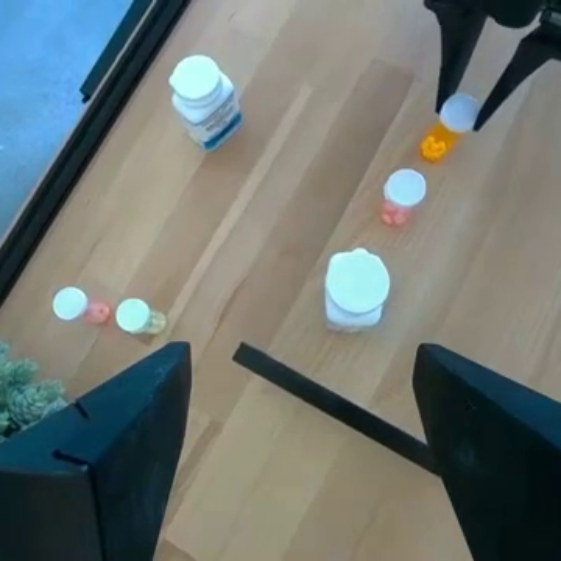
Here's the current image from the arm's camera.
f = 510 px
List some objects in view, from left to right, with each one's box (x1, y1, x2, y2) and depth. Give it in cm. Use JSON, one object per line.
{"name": "small yellow pill bottle", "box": [115, 298, 167, 335], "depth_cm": 40.1}
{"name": "white pill bottle", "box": [168, 55, 242, 151], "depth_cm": 41.2}
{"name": "white pill bottle", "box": [324, 248, 390, 332], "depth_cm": 31.7}

